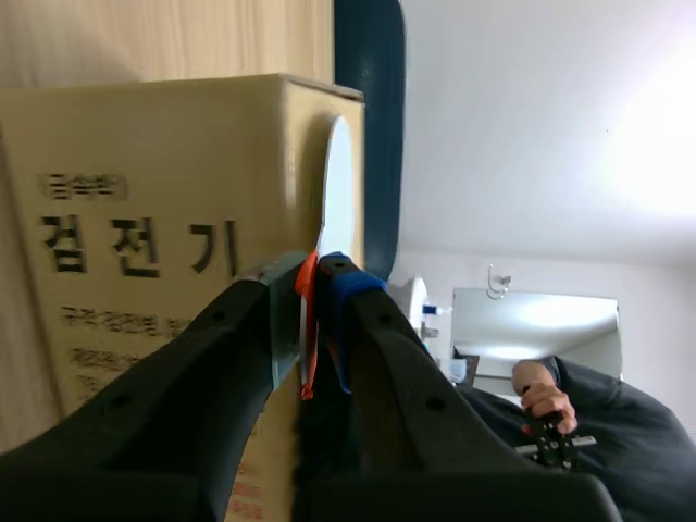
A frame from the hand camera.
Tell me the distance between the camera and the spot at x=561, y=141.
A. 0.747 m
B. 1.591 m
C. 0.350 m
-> B
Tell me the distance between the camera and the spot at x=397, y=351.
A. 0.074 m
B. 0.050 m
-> A
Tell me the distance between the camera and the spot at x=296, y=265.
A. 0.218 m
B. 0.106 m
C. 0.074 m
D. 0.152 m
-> B
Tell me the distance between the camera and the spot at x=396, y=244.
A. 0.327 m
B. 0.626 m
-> B
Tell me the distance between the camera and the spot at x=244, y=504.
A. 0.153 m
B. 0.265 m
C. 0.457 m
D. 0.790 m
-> A
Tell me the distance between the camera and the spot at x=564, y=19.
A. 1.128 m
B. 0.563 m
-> A
